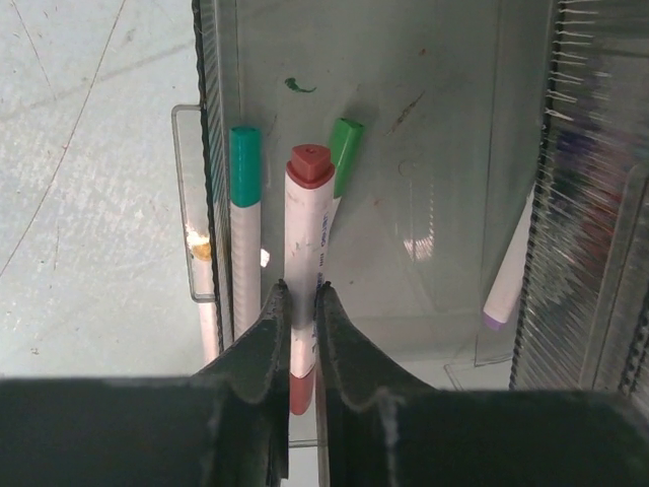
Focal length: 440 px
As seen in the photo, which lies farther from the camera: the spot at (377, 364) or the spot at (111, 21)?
the spot at (111, 21)
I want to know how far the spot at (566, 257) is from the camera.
~13.9 cm
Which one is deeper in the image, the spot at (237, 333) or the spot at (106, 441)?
the spot at (237, 333)
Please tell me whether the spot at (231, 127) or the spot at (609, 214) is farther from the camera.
the spot at (231, 127)
